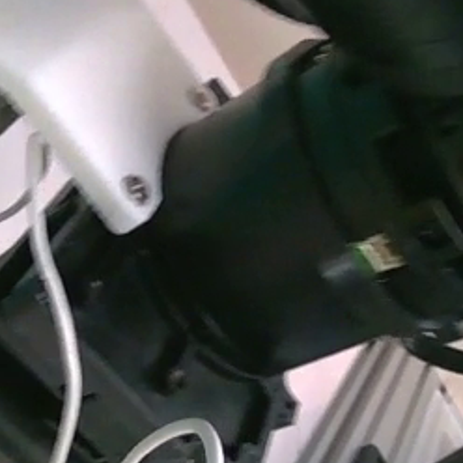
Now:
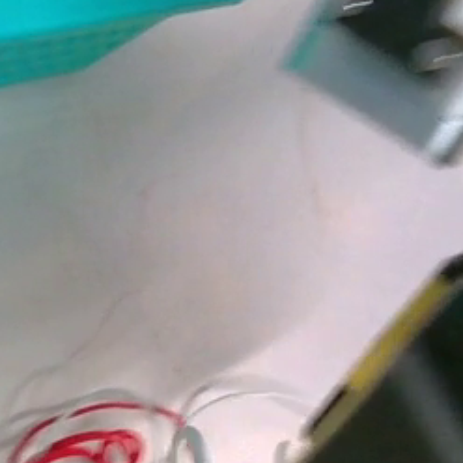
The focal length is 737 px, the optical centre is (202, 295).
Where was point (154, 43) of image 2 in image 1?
out of view
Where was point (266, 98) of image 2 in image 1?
out of view
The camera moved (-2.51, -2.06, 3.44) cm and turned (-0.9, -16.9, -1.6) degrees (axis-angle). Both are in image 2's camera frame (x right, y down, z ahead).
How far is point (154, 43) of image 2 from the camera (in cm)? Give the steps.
Same point in image 1: out of view, so can't triangulate
Depth ~ 34.2 cm
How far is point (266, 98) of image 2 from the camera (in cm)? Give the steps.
Same point in image 1: out of view, so can't triangulate
Depth ~ 37.7 cm
